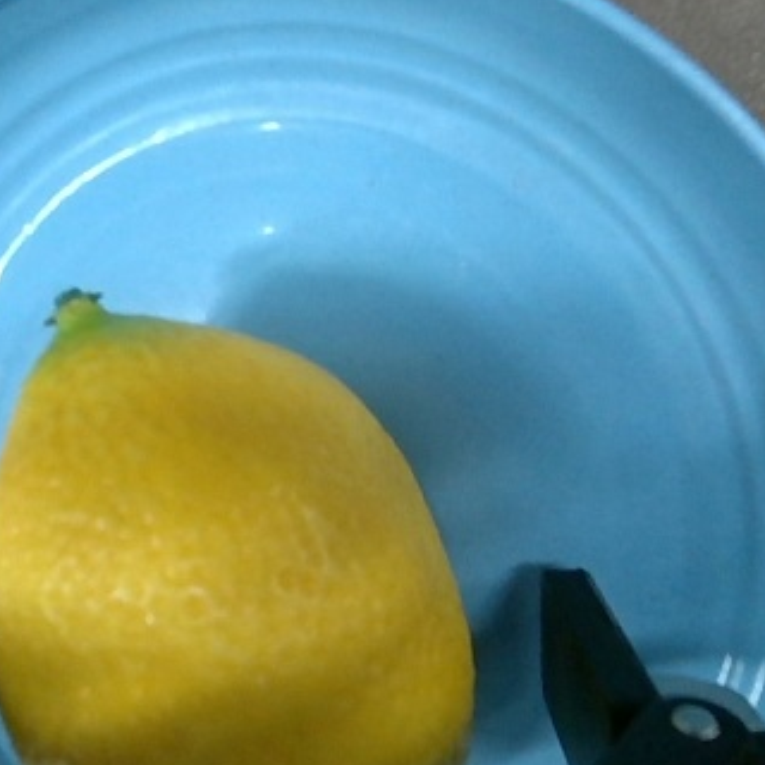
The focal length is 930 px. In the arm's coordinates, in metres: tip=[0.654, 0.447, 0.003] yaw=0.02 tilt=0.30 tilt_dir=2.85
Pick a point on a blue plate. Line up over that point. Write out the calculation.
Blue plate: pixel (567, 271)
Where the gripper would land: (272, 584)
Error right in the image ≈ 0.051 m
Error up in the image ≈ 0.056 m
Image right, in the arm's axes = (cos(yaw), sin(yaw)) = (cos(0.02), sin(0.02)) = (1.000, 0.020)
Image up, in the arm's axes = (-sin(yaw), cos(yaw)) = (-0.020, 1.000)
Move = error right × image right + error up × image up = 0.051 × (1.000, 0.020) + 0.056 × (-0.020, 1.000) = (0.050, 0.057) m
Goal = tip + move = (0.654, 0.447) + (0.050, 0.057) = (0.704, 0.504) m
Length of the move = √(0.050² + 0.057²) = 0.076 m
Lined up before the move (within 0.02 m)? 0.076 ≥ 0.02, so no
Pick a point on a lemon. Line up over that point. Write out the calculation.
Lemon: pixel (221, 579)
Where the gripper would land: (272, 584)
Error right in the image ≈ 0.014 m, after correcting for the viewing angle (in raw pixels, the point is left of the landing spot)
Error up in the image ≈ 0.024 m
Image right, in the arm's axes = (cos(yaw), sin(yaw)) = (cos(0.02), sin(0.02)) = (1.000, 0.020)
Image up, in the arm's axes = (-sin(yaw), cos(yaw)) = (-0.020, 1.000)
Move = error right × image right + error up × image up = 0.014 × (1.000, 0.020) + 0.024 × (-0.020, 1.000) = (0.014, 0.024) m
Goal = tip + move = (0.654, 0.447) + (0.014, 0.024) = (0.668, 0.471) m
Length of the move = √(0.014² + 0.024²) = 0.028 m
Lined up before the move (within 0.02 m)? 0.028 ≥ 0.02, so no
